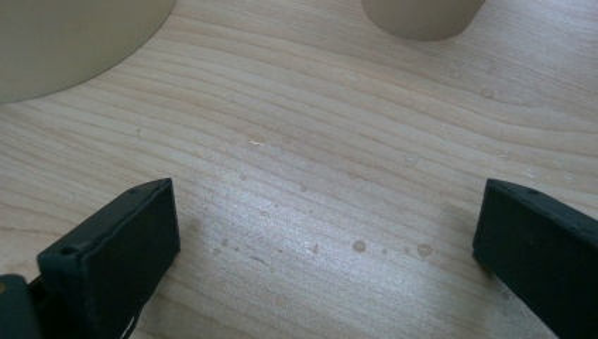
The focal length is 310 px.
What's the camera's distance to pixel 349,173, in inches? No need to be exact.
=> ~4 in
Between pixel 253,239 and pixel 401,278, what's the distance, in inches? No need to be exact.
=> ~2 in
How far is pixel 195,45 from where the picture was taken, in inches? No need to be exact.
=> ~5 in
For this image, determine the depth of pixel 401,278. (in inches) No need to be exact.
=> ~4 in
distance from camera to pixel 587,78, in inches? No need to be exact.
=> ~5 in
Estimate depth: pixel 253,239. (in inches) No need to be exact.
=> ~4 in
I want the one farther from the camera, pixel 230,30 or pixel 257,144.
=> pixel 230,30
